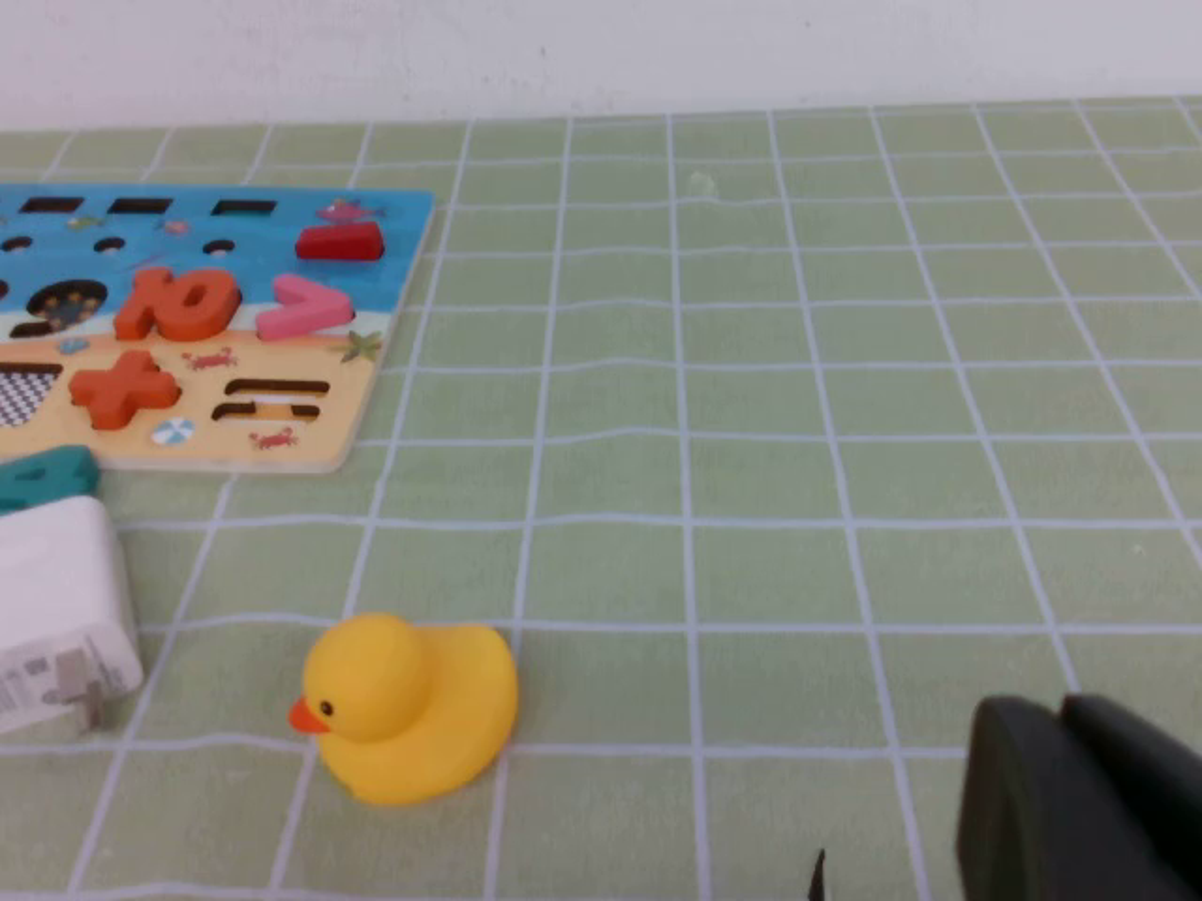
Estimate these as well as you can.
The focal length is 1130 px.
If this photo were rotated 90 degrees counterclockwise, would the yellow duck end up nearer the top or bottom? bottom
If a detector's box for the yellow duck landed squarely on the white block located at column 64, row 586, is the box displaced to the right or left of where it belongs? left
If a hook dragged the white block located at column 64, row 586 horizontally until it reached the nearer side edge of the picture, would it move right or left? left
